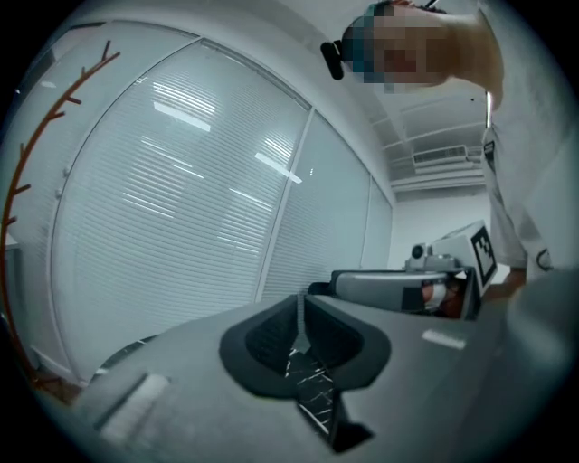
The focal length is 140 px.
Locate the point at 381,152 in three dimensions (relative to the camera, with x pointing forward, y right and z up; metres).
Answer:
(2.050, 1.674, 1.455)

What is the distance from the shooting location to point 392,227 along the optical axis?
2344 mm

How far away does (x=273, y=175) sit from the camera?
84.8cm

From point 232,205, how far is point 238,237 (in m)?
0.173

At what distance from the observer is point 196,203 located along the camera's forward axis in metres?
0.575

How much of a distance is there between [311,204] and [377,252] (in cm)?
151.9

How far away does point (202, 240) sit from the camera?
0.592 meters

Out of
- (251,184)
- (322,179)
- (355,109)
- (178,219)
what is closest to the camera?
(178,219)

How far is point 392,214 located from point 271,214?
2.606m

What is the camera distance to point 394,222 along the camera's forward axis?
2392 mm

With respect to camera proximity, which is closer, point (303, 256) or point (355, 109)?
point (303, 256)

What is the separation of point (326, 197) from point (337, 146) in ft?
2.125

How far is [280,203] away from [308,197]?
26.2 cm

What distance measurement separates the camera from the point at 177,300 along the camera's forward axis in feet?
1.619

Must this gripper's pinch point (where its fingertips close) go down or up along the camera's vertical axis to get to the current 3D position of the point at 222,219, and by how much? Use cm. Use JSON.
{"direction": "up", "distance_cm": 11.3}

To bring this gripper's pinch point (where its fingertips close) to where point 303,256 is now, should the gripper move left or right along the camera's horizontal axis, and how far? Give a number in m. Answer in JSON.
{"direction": "right", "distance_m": 0.086}

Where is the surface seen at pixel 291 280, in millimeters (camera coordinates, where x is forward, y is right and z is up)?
(921, 7, -350)

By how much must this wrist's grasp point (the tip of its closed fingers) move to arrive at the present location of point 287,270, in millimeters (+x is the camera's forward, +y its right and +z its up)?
(789, -32, -218)

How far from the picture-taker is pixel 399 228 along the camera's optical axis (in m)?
2.300

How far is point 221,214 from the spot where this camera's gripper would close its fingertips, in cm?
66.8

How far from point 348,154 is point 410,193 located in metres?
2.095

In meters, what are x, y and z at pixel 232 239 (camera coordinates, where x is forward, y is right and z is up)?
(0.690, -0.306, -0.045)

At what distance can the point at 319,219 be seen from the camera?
1087 mm

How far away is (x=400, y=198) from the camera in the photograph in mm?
2450

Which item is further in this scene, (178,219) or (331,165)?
(331,165)

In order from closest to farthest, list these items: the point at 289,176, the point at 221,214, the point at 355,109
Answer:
the point at 221,214, the point at 289,176, the point at 355,109
